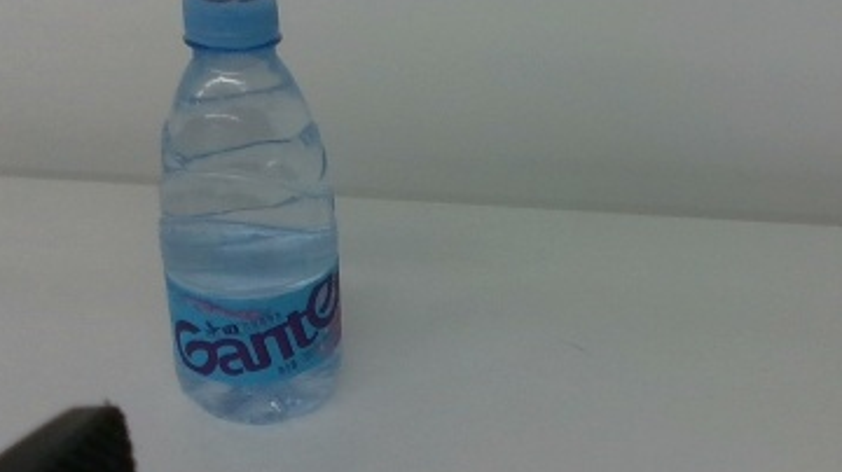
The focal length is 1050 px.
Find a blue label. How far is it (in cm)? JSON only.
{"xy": [251, 339], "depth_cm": 40.7}
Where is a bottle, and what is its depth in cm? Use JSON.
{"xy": [244, 192], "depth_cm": 38.8}
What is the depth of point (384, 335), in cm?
48.9
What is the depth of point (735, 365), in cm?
48.3
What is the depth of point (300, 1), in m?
0.61
